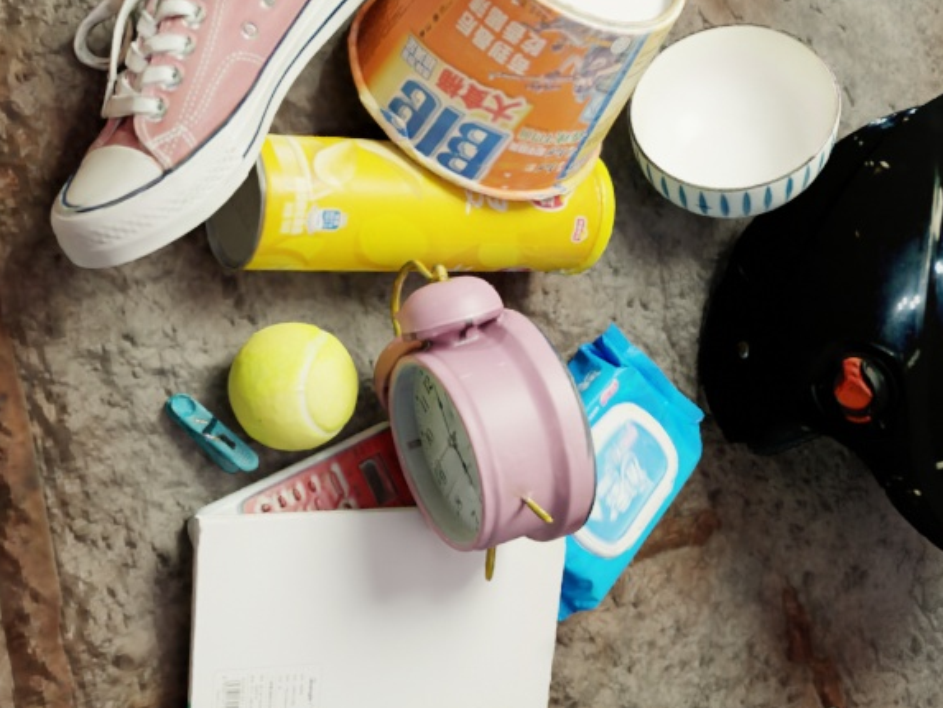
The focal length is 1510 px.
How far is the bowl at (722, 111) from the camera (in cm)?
88.0
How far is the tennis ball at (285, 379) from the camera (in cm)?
76.4
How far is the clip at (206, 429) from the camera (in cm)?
76.8
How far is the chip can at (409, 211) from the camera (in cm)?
79.2
